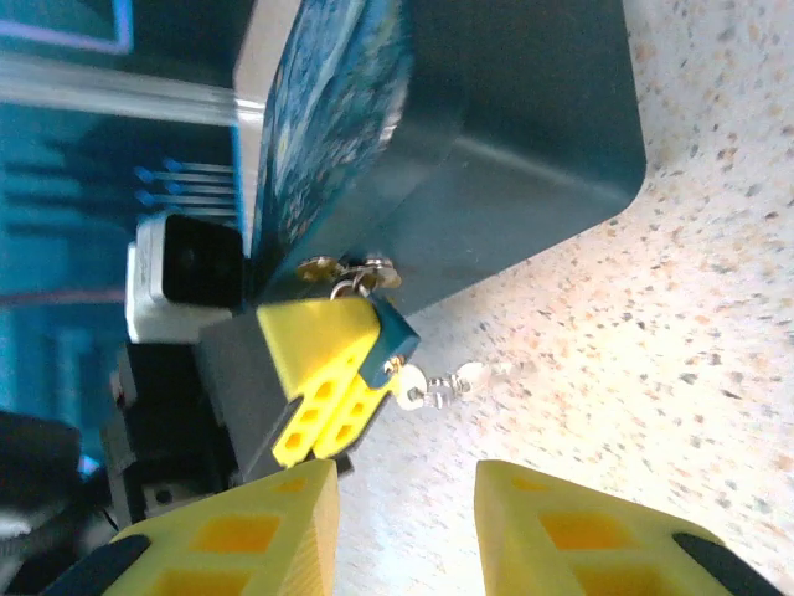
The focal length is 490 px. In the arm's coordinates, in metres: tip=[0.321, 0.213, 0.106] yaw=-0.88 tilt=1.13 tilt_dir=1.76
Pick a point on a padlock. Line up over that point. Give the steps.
Padlock: pixel (351, 273)
Where the gripper would land: (705, 419)
Offset right in the picture ≈ -0.077 m
Offset up in the picture ≈ 0.044 m
Picture right, in the arm's axes = (cos(yaw), sin(yaw)) = (cos(-0.88), sin(-0.88)) = (0.637, -0.771)
Picture up, in the arm's axes = (-sin(yaw), cos(yaw)) = (0.771, 0.637)
Move = offset right × picture right + offset up × picture up = -0.077 × (0.637, -0.771) + 0.044 × (0.771, 0.637) = (-0.015, 0.087) m
New position = tip + move = (0.321, 0.213) + (-0.015, 0.087) = (0.306, 0.300) m
Distance to move = √((-0.015)² + 0.087²) = 0.088 m
Lined up before moving (within 0.02 m)? 0.088 ≥ 0.02, so no
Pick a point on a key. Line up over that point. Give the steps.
Key: pixel (434, 388)
Where the gripper would land: (705, 419)
Offset right in the picture ≈ -0.054 m
Offset up in the picture ≈ 0.006 m
Picture right, in the arm's axes = (cos(yaw), sin(yaw)) = (cos(-0.88), sin(-0.88)) = (0.637, -0.771)
Picture up, in the arm's axes = (-sin(yaw), cos(yaw)) = (0.771, 0.637)
Move = offset right × picture right + offset up × picture up = -0.054 × (0.637, -0.771) + 0.006 × (0.771, 0.637) = (-0.030, 0.045) m
New position = tip + move = (0.321, 0.213) + (-0.030, 0.045) = (0.291, 0.258) m
Distance to move = √((-0.030)² + 0.045²) = 0.054 m
Lined up before moving (within 0.02 m)? 0.054 ≥ 0.02, so no
